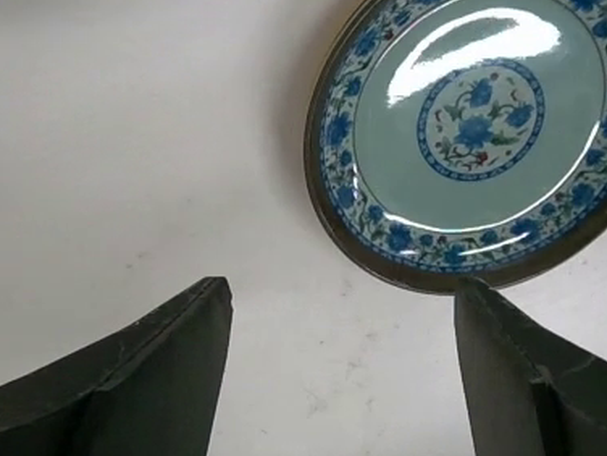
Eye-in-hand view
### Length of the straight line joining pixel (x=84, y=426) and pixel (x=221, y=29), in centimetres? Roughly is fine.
Approximately 18 cm.

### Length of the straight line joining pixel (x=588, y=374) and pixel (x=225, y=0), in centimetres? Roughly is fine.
Approximately 18 cm.

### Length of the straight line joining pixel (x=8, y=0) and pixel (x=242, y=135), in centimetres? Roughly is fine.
Approximately 9 cm.

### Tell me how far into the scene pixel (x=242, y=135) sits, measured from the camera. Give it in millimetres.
Somewhere near 248 mm.

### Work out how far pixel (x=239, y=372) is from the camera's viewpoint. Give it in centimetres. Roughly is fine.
Somewhere near 31 cm.

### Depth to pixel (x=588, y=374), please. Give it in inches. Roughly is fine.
That's 3 in.

